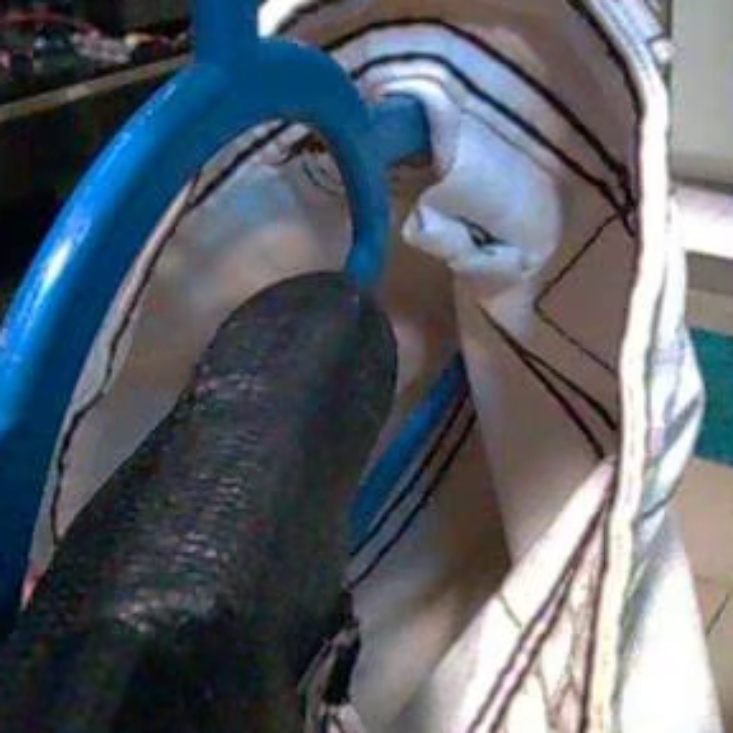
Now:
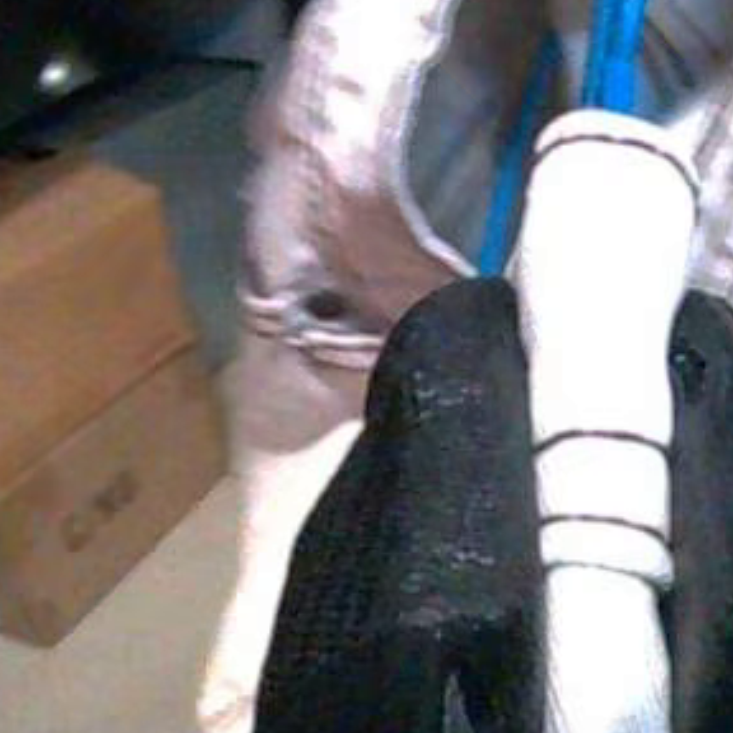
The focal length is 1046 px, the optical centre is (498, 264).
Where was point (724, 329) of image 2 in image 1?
on the gripper
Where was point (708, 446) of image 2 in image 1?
on the gripper
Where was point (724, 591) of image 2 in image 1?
on the gripper
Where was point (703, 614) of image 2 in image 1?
on the gripper
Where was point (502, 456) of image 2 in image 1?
on the gripper
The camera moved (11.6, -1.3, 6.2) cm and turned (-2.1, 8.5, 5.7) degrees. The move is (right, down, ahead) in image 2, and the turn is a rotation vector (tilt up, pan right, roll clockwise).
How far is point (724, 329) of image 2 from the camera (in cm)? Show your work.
Match in image 1: it moves with the camera, so can't triangulate
Estimated depth ~ 8.2 cm
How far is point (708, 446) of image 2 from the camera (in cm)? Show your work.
Match in image 1: it moves with the camera, so can't triangulate
Estimated depth ~ 7.0 cm
